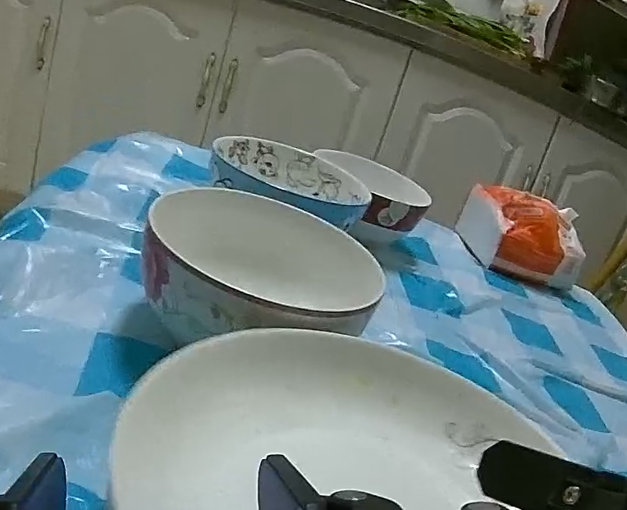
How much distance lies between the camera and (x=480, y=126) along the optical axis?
4.260ft

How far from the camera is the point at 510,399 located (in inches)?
13.91

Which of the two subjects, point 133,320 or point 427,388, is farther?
point 133,320

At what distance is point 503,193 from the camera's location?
0.586m

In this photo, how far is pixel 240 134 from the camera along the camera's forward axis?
4.195 ft

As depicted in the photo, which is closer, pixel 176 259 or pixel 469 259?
pixel 176 259

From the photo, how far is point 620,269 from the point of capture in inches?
54.71

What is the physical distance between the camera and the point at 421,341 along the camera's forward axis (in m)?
0.384

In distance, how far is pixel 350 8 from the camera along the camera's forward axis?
1.182 metres

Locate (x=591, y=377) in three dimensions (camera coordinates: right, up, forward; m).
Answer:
(0.223, -0.087, 0.442)

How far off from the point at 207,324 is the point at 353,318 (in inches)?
2.36

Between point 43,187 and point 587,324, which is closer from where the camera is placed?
point 43,187

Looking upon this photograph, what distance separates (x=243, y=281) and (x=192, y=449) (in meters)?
0.159

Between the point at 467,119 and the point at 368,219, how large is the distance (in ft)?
3.020

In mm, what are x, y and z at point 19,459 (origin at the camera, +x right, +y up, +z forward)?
(-97, -68, 180)

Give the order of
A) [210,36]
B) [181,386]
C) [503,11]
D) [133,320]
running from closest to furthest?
[181,386], [133,320], [210,36], [503,11]

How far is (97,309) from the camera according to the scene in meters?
0.276

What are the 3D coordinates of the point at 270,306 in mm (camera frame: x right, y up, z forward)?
(-16, -19, 231)

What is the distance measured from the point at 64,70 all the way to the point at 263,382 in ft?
3.936

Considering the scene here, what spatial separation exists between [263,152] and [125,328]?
0.214 meters

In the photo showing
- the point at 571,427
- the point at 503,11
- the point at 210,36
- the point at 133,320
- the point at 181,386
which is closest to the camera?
the point at 181,386

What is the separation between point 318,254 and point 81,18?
1082 millimetres

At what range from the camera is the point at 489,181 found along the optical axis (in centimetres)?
135.1
